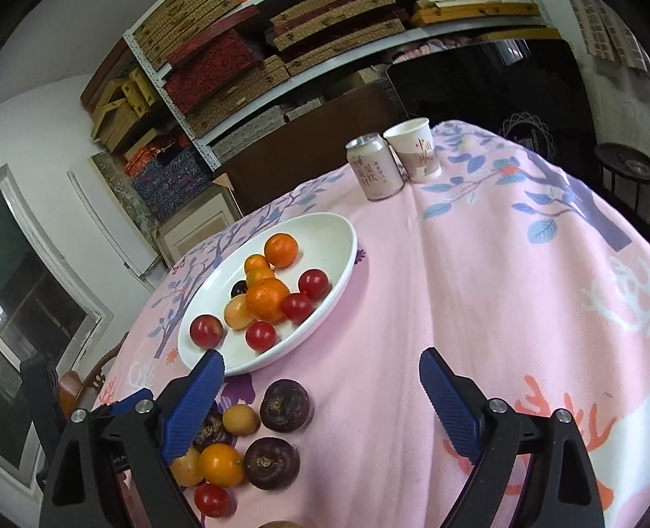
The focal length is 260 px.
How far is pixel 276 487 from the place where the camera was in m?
0.126

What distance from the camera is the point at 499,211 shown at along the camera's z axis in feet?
0.707

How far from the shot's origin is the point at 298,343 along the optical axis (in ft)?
0.691

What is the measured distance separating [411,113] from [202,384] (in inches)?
41.66

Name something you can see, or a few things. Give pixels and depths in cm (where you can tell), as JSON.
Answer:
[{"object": "drink can", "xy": [375, 167], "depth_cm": 34.8}, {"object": "orange kumquat", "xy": [221, 464], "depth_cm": 13.7}, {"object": "cherry tomato", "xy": [212, 500]}, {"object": "paper cup", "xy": [416, 152], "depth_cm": 32.9}]

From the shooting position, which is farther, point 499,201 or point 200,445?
point 499,201

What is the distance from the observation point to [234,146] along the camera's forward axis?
1.144m

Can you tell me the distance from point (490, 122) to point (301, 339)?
1102 mm

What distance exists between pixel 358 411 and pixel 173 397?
128 millimetres

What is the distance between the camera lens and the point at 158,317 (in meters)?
0.475

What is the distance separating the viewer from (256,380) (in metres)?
0.224

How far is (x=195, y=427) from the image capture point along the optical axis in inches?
2.93

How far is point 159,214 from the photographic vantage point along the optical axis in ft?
4.692

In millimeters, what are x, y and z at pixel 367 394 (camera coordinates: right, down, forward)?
(30, 91, 168)

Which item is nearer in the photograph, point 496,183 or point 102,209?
point 496,183

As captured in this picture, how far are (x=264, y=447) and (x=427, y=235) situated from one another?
0.799ft

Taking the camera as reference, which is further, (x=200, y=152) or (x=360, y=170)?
(x=200, y=152)

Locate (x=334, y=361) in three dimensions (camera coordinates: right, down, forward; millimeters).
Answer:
(8, 79, 205)
